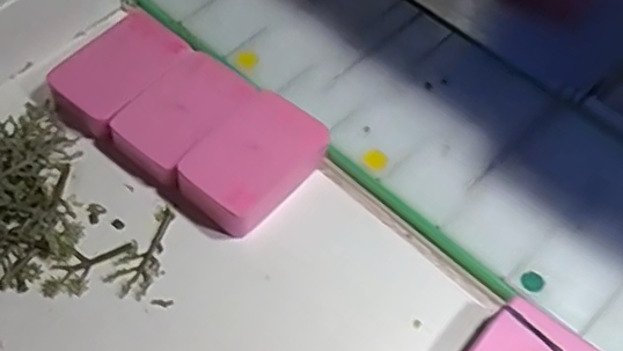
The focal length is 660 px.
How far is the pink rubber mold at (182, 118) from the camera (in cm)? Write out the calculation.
Edges: (225, 66), (135, 168)
True size ≈ 7.2 cm
Apparent size = √((225 - 135)² + (168 - 66)²) = 136 px
Distance from the camera = focal length · true size / apparent size = 660 · 7.2 / 136 = 34.9 cm
